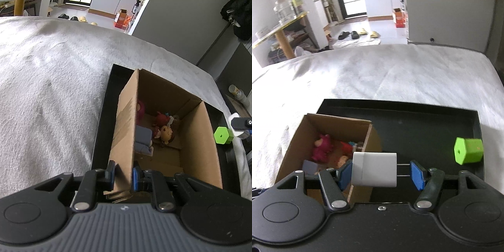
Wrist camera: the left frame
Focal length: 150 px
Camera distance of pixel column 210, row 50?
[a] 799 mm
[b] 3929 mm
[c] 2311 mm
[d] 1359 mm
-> [d]
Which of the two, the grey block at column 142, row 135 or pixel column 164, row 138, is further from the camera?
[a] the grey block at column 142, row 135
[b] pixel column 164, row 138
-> [b]
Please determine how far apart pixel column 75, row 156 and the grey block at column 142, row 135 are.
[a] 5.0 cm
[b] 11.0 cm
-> [b]
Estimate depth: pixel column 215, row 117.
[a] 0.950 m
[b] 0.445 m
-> [b]
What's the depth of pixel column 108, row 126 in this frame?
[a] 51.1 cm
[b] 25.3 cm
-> [b]
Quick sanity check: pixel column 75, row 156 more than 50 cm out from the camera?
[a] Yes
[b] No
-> [b]
